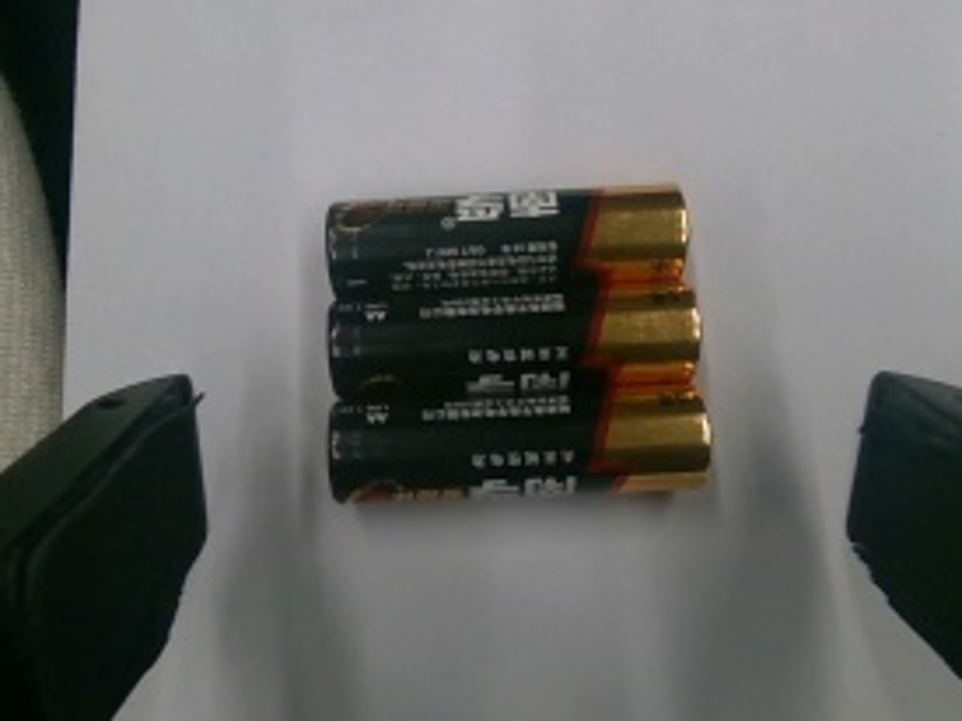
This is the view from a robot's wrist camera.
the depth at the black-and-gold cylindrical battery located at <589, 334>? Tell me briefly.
The depth of the black-and-gold cylindrical battery located at <589, 334> is 99 mm.
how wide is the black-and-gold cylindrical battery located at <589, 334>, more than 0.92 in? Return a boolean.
false
